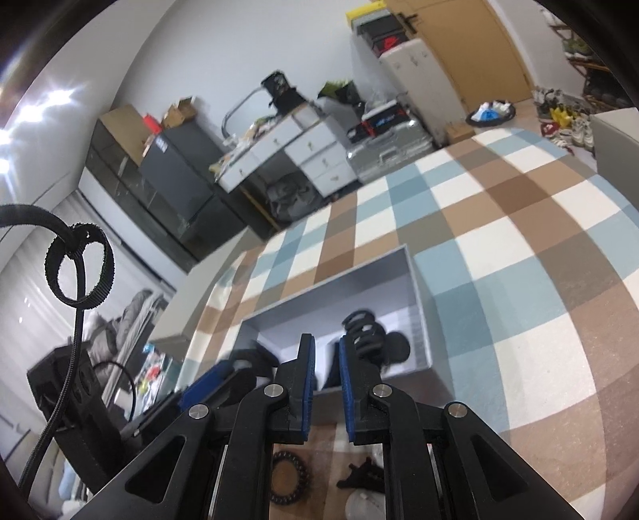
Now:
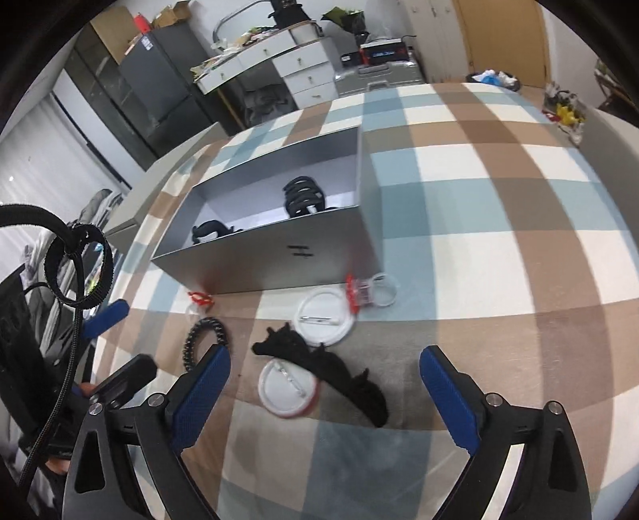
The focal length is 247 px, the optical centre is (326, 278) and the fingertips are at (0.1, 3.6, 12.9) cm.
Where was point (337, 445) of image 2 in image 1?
out of view
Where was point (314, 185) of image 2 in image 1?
[373, 320]
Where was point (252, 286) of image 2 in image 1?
[326, 421]
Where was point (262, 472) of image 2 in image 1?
out of view
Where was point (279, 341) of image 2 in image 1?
[362, 476]
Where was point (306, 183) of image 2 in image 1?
[365, 319]
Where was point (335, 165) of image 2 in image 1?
[387, 287]
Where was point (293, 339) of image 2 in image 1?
[375, 473]
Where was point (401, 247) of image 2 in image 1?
[467, 364]
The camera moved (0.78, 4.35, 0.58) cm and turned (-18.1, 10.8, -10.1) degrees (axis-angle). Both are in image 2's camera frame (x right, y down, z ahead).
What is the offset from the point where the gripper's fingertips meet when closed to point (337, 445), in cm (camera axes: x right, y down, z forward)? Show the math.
Match in image 1: out of view, so can't triangulate
Depth ~ 11.0 cm
Right of the camera ~ 0.6 cm
Down from the camera ~ 9.0 cm
From the fingertips = (right, down, depth) - fingertips = (0.6, 9.0, 11.0) - (0.1, 3.6, 12.9) = (0.5, 5.4, -1.9) cm
If I closed now, would that point be between the fingertips? no
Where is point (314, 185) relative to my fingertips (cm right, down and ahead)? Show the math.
Match in image 1: (373, 320)
Lens distortion: too large to triangulate
Depth ~ 16.5 cm
Right of the camera ~ -0.9 cm
Down from the camera ~ -6.5 cm
From the fingertips = (right, down, depth) - fingertips = (-0.9, -6.5, 16.5) - (0.1, 3.6, 12.9) = (-1.0, -10.1, 3.6) cm
If I closed now, would that point be between the fingertips? no
